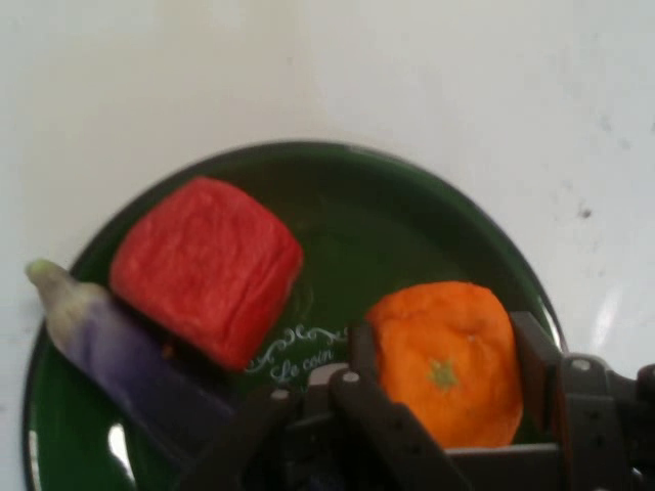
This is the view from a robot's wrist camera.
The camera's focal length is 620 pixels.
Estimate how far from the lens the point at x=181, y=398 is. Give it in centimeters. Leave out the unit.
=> 24.1
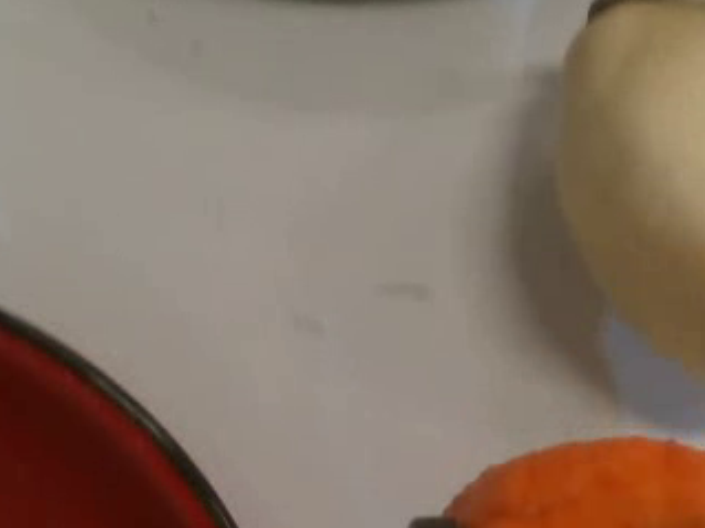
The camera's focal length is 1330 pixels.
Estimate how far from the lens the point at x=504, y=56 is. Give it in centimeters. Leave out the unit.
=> 32.4
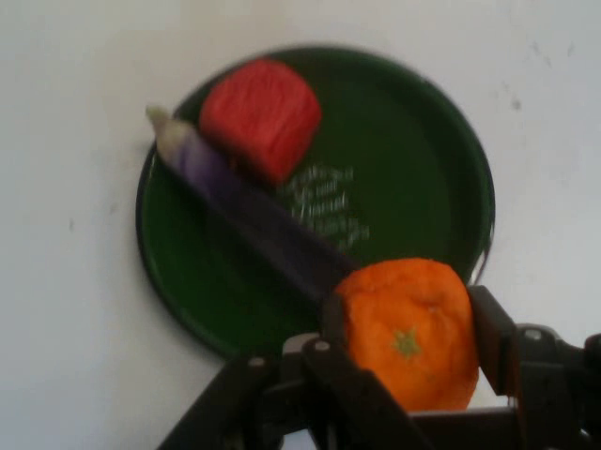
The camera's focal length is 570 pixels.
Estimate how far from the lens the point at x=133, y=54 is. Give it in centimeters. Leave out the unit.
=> 41.9
